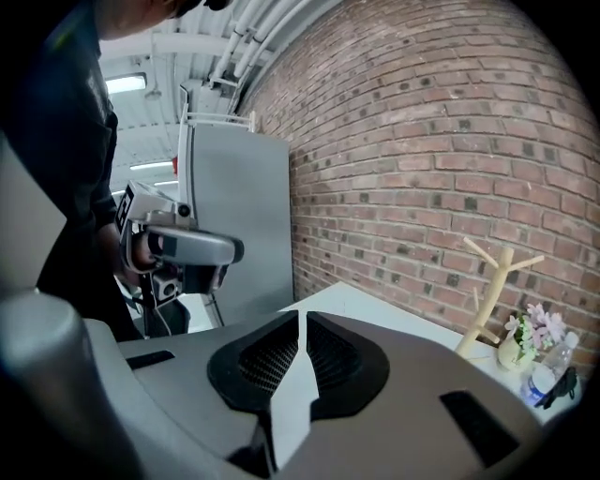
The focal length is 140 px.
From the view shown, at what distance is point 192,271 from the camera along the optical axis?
0.15 metres

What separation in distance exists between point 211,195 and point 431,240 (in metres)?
0.84

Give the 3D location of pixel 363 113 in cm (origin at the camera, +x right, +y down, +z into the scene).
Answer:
(25.6, -50.8, 43.0)

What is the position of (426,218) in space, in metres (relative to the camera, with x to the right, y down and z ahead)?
(0.399, -0.067, 0.359)

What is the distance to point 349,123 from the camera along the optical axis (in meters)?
0.49

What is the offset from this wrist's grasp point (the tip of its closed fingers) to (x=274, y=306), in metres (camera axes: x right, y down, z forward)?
(-0.158, 0.376, 0.757)

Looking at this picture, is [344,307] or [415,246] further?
[344,307]

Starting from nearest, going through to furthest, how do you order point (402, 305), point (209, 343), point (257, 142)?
1. point (209, 343)
2. point (402, 305)
3. point (257, 142)

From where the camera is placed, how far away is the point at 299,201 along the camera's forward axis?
2.772 ft

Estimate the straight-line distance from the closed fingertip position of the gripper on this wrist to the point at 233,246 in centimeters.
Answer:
7.0

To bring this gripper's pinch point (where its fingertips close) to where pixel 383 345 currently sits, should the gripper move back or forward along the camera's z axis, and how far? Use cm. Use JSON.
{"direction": "back", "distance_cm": 5.3}

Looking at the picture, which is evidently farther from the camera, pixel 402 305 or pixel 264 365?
pixel 402 305

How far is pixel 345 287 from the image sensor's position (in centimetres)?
63.3

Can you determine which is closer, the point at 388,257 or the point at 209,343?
the point at 209,343

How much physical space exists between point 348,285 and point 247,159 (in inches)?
30.59

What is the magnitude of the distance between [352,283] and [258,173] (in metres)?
0.70

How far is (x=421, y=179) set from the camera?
0.35 m

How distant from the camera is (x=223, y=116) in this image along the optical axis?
906 millimetres

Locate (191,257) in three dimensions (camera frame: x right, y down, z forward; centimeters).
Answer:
(-9.6, 1.5, 10.8)

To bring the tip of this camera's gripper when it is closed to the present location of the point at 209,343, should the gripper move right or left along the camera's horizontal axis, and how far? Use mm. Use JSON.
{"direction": "left", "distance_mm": 37}

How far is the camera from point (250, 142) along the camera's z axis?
0.60 metres

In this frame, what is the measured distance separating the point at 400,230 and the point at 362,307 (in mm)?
320

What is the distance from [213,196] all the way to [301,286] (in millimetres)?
777

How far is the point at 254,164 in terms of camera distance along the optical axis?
633 mm

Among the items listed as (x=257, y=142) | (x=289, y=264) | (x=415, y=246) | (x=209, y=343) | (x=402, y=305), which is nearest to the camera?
(x=209, y=343)

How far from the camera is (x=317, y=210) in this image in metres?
0.74

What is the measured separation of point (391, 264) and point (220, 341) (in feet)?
1.86
